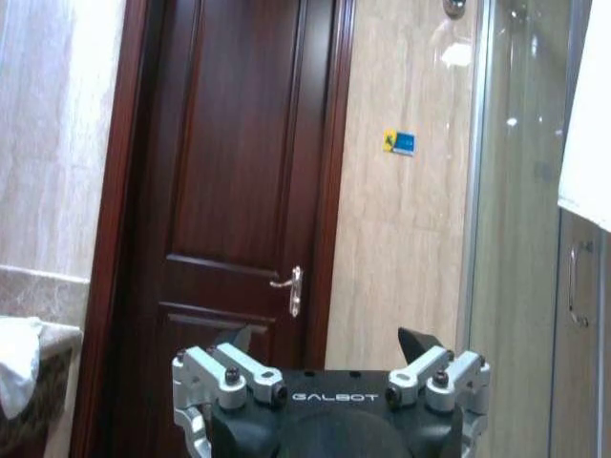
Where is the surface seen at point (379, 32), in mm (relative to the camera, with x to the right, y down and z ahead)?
(255, -560, 1143)

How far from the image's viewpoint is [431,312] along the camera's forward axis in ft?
3.61

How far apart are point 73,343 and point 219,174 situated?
595mm

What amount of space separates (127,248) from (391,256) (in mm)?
918

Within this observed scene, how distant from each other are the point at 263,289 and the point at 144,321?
0.42 m

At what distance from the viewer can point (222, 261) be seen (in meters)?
1.12

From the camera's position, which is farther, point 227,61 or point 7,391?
point 227,61

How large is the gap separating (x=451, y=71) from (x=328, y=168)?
21.90 inches

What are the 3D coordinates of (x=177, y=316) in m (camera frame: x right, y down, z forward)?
(-0.472, 0.218, 1.090)

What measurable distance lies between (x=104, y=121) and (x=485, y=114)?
4.389 ft

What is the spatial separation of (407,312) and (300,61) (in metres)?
0.81

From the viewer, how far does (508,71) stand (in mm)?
1125

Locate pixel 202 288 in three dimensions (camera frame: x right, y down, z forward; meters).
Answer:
(-0.386, 0.147, 1.106)

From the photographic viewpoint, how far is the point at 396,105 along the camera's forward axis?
113.8cm

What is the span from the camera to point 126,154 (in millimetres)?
1004

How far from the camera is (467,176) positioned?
115.4 centimetres

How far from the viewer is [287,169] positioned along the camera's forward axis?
116.1 centimetres

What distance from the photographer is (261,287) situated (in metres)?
1.12

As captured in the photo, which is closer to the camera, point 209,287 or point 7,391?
point 7,391

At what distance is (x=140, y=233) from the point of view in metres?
1.10
